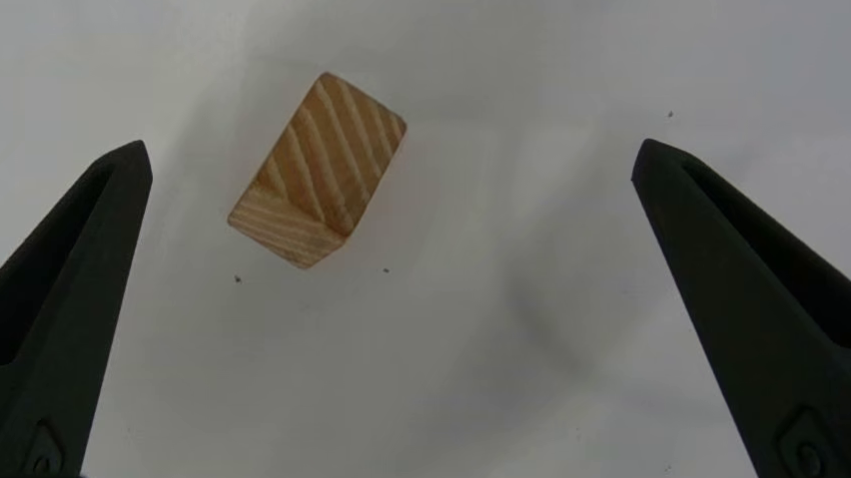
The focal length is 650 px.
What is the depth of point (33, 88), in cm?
15.9
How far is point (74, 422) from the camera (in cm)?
8.4
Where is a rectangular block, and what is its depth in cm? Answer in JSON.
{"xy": [317, 171], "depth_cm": 14.5}
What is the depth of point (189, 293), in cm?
17.6
